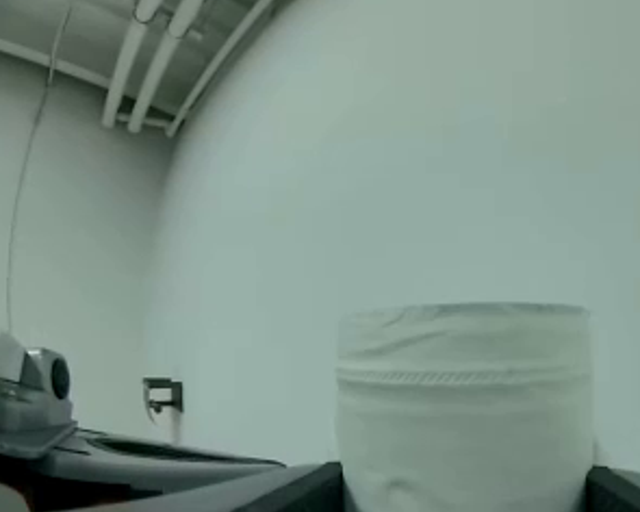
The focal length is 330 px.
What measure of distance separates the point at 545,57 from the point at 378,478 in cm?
41.0

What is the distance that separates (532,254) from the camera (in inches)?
9.56

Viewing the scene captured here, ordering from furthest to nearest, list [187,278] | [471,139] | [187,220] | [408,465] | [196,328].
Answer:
1. [187,220]
2. [187,278]
3. [196,328]
4. [471,139]
5. [408,465]

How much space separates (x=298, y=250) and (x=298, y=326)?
126mm

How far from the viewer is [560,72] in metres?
0.259

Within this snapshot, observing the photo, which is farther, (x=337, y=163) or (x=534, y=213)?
(x=337, y=163)

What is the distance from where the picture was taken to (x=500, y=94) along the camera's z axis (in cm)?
31.7

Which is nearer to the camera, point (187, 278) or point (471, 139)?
point (471, 139)

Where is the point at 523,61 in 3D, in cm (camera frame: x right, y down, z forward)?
(20.4, -23.2, 30.0)

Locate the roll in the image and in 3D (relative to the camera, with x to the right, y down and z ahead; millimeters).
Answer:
[467, 474], at (27, 44, 53)

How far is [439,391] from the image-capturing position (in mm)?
58

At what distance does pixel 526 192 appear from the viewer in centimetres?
26.2

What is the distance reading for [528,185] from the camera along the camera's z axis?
10.32 inches

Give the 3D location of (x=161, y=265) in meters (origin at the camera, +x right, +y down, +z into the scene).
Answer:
(-0.749, 0.031, 1.635)

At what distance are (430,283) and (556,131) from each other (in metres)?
0.201

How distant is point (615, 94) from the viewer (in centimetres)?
20.7

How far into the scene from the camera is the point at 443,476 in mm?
55

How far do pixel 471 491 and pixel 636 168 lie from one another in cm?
28.4
